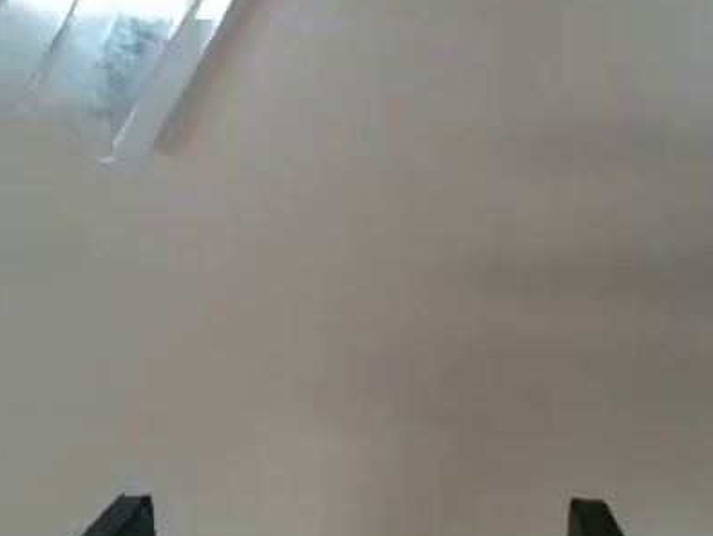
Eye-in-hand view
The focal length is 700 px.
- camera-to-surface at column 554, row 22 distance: 0.50 m
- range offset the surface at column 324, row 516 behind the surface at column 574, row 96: 0.12 m
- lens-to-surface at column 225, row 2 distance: 0.52 m
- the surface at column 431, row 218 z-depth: 0.55 m
